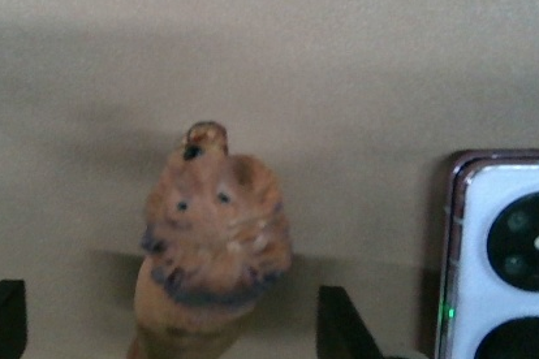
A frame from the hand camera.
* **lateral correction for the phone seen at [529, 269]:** right by 10 cm
